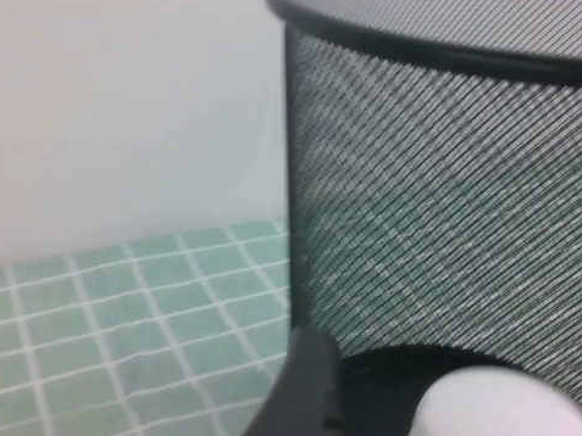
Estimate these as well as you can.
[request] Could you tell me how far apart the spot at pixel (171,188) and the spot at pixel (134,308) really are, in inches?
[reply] 5.4 inches
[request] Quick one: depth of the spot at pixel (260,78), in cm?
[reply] 64.4 centimetres
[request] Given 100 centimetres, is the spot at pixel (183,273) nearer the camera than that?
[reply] yes
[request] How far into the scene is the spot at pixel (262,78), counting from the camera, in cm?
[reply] 64.5 centimetres
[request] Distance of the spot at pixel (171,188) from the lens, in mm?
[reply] 662 millimetres
